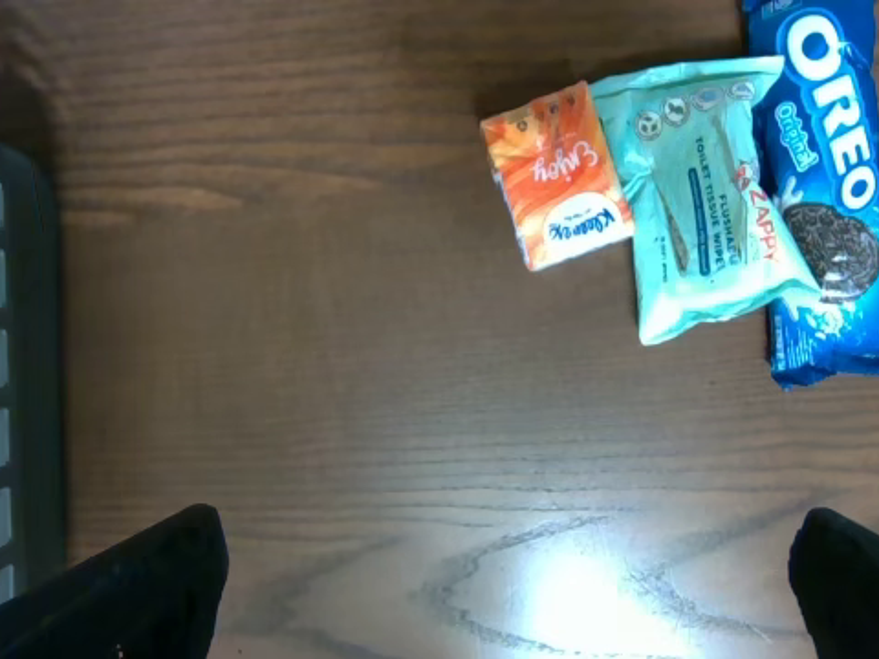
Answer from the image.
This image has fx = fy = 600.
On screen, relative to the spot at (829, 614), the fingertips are higher.
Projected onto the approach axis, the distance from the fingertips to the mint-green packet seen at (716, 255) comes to 17.6 cm.
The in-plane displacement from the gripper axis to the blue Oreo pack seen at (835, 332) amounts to 14.9 cm to the right and 4.5 cm down.
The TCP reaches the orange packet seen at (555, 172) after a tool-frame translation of 2.3 cm to the right, 1.8 cm up and 20.4 cm forward.
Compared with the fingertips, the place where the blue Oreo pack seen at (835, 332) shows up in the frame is higher.
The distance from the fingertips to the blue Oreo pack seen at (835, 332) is 22.9 cm.
